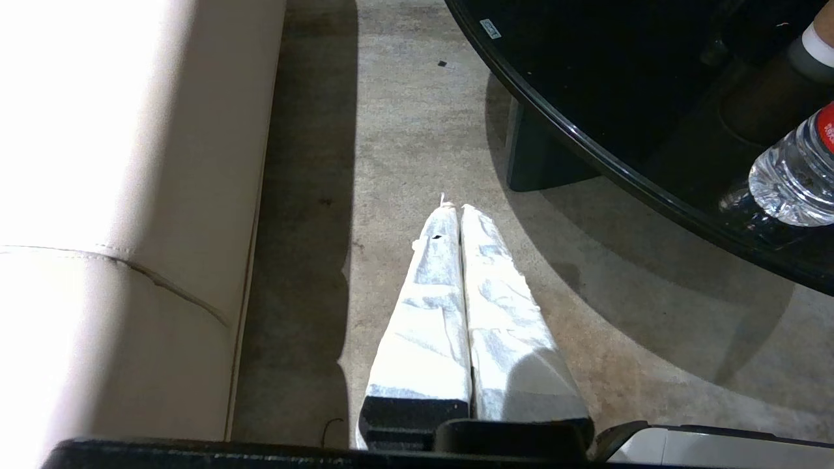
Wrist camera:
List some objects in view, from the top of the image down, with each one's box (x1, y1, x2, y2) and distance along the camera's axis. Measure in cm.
- white leather sofa: [0, 0, 284, 468]; 33.8 cm
- clear plastic water bottle: [749, 103, 834, 227]; 26.9 cm

